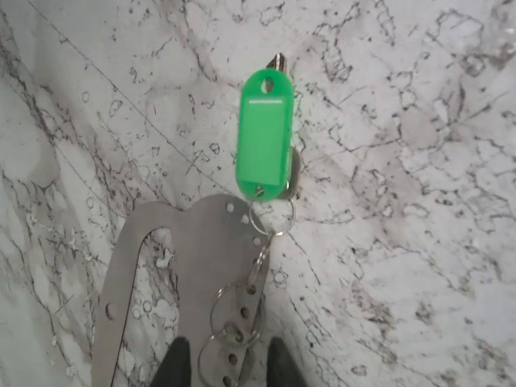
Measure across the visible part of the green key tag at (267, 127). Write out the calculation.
Actual size ≈ 2.1 cm
Endpoints: (238, 127), (291, 128)
Size in the image = sqrt((291 - 238)^2 + (128 - 127)^2) = 53 px
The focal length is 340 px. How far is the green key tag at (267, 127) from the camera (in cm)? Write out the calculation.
Depth = focal length * actual size / size in the image = 340 * 2.1 / 53 = 13.5 cm
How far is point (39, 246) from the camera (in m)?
0.203
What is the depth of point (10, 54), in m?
0.213
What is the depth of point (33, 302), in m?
0.207
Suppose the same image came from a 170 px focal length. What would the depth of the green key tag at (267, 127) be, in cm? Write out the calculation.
Depth = focal length * actual size / size in the image = 170 * 2.1 / 53 = 6.7 cm
